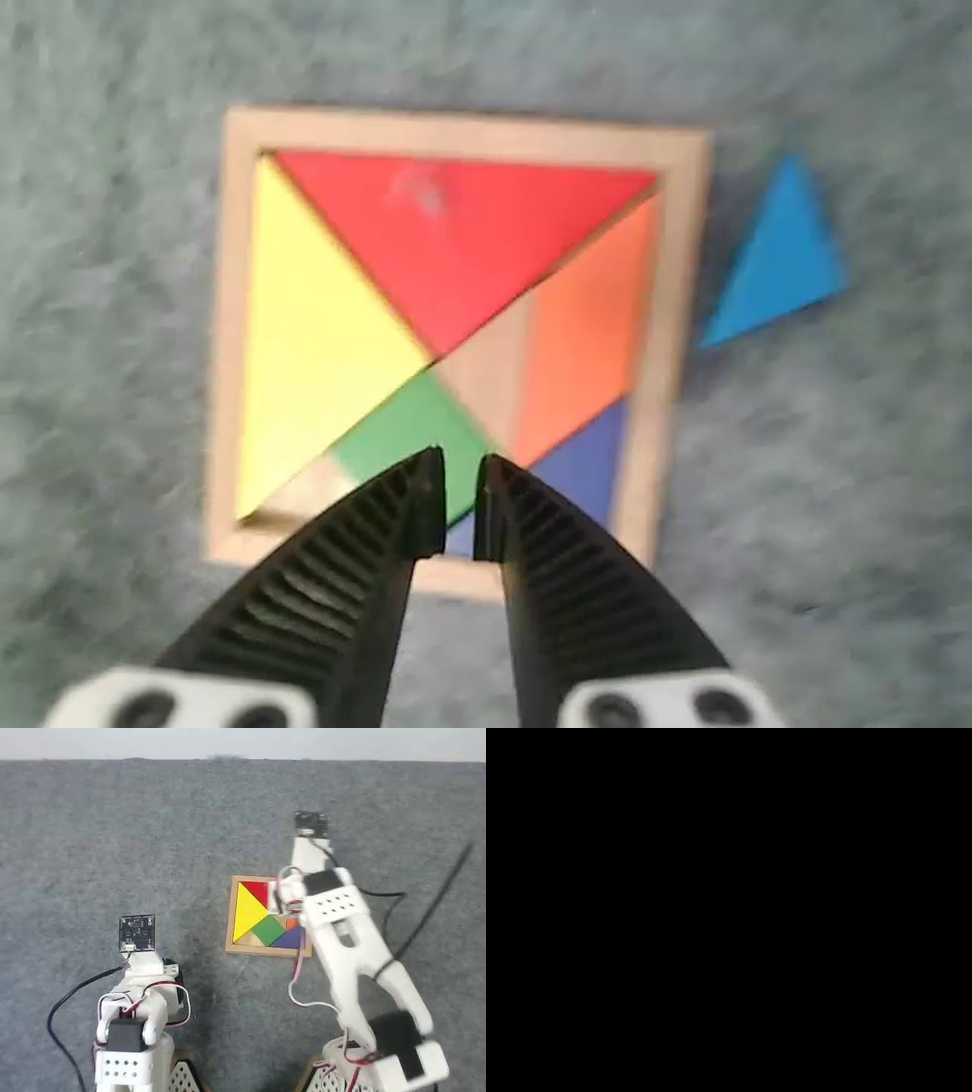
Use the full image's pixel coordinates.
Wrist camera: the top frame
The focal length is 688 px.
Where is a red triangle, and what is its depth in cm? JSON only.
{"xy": [457, 234], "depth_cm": 17.1}
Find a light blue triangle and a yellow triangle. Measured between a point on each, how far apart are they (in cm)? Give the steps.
Light blue triangle: pixel (775, 250), depth: about 16.2 cm
Yellow triangle: pixel (312, 341), depth: about 18.3 cm
Offset across the image: about 11.5 cm
Depth offset = 18.3 - 16.2 = 2.1 cm
Straight-line distance = sqrt(offset across the image^2 + depth offset^2) = sqrt(11.5^2 + 2.1^2) = 11.7 cm
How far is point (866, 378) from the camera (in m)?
0.17
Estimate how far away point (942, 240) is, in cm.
16.3
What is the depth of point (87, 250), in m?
0.20
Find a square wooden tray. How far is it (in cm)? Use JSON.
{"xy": [457, 136], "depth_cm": 16.8}
